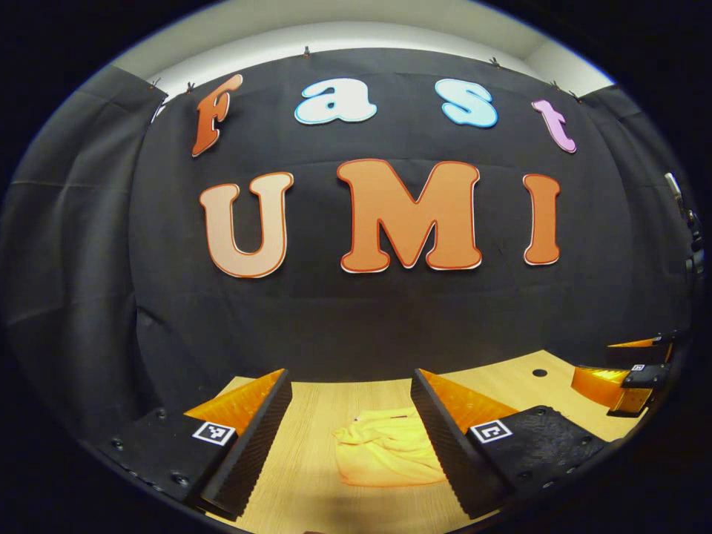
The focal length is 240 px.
Depth estimate for point [406, 386], please. (Unit: millimetres)

about 637 millimetres

If I'm looking through this camera, how far away is point [322, 205] (millimetres)?

about 553 millimetres

If you measured from the camera, how much farther would point [452, 179] be than point [417, 389] (millimetres)?

about 398 millimetres

In this photo, does the yellow shirt located at [386, 449] lie less than 300 millimetres from the point the shot was taken from?

no

Estimate the real-world distance between the yellow shirt located at [386, 449] and point [406, 386]. (Unit: millimetres)

about 296 millimetres

What's the depth of point [419, 276] in this frame (millimetres)?

about 579 millimetres

Is point [371, 257] less than 900 millimetres from the camera?

yes

Give the depth of point [387, 122] relative to the camera. (Unit: millimetres)

about 500 millimetres

